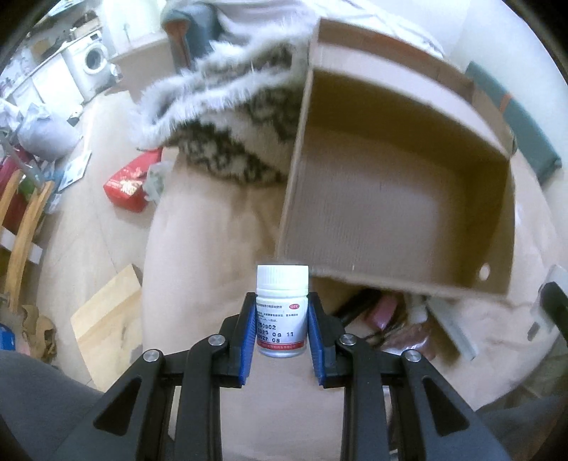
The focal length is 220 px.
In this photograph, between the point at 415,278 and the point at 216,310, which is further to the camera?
the point at 415,278

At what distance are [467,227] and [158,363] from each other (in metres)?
0.366

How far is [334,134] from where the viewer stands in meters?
0.240

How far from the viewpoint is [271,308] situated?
102mm

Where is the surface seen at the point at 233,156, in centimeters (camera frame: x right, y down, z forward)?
(-5.6, -9.8, 23.8)

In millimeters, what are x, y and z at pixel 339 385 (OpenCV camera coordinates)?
(22, 54, 67)

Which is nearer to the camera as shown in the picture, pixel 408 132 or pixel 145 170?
pixel 408 132

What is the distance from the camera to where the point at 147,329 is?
187 mm

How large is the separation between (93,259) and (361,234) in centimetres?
98.3

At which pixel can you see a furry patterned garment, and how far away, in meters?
[227, 117], 0.203 meters

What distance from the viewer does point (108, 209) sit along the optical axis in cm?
75.3

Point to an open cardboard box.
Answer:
(398, 199)

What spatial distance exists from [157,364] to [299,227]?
0.637 feet

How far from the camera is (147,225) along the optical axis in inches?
28.57

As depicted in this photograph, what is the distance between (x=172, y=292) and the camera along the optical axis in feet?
0.667

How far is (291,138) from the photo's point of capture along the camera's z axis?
8.59 inches

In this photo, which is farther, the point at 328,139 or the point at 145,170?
the point at 145,170

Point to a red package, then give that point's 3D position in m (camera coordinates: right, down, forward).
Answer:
(128, 184), at (-0.601, -0.221, 0.684)

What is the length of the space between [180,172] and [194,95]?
0.109 meters

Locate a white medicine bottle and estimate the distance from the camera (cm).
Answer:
[282,305], 10.1 cm

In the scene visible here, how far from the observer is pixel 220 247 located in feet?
0.739
